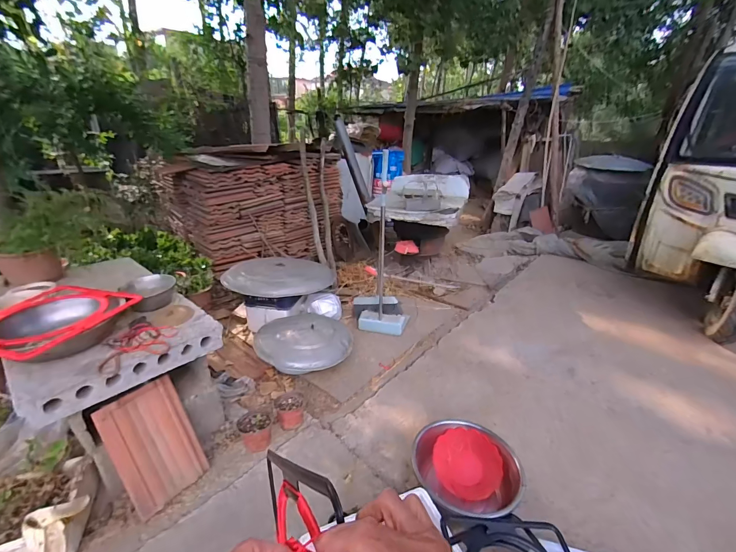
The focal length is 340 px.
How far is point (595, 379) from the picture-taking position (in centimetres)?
149.8

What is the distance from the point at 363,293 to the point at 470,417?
1.18m

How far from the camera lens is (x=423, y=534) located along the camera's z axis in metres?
0.26

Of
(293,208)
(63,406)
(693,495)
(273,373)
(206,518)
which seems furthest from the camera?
(293,208)

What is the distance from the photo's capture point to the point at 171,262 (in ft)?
7.14

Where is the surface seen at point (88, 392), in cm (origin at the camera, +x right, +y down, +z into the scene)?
(-71.4, 29.9, 86.1)

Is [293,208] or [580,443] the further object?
[293,208]

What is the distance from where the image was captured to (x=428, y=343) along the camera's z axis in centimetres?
179.2

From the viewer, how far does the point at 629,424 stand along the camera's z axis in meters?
1.31

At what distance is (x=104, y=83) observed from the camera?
192.3 centimetres

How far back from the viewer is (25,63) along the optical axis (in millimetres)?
1696

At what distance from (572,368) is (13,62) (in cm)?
308.7

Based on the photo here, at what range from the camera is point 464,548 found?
764mm

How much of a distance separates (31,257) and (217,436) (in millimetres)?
950

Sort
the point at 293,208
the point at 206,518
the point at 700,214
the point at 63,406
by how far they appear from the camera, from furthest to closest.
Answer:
the point at 293,208 → the point at 700,214 → the point at 206,518 → the point at 63,406

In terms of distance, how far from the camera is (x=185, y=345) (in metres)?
1.01

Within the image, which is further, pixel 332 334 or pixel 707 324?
pixel 707 324

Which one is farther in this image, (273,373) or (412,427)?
(273,373)

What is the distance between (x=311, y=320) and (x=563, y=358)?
118.9 cm

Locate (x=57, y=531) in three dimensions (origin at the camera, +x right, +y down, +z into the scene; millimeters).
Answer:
(-752, 620, 817)

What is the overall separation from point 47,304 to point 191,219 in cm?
150.0

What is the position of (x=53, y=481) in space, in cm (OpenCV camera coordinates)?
(-86.5, 56.6, 92.8)

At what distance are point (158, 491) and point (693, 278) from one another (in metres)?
2.58
